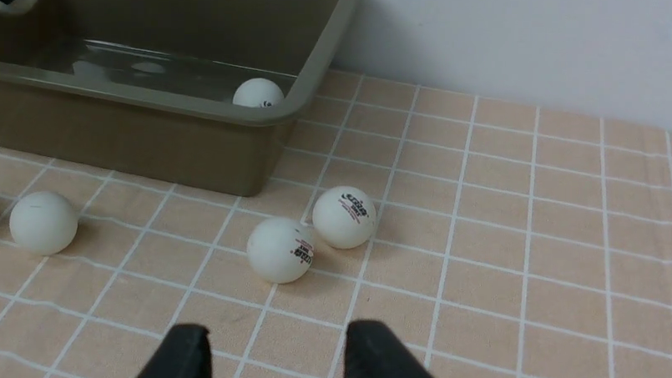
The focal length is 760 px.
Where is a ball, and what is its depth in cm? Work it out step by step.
Pixel: (280, 249)
Endpoints: (246, 250), (313, 250)
Size in the image = 313 - 246 = 67 px
Actual size ~ 4.0 cm
Depth = focal length * actual size / size in the image = 760 * 4.0 / 67 = 45.4 cm
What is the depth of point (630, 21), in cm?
56.2
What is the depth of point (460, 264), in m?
0.479
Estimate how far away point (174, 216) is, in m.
0.512
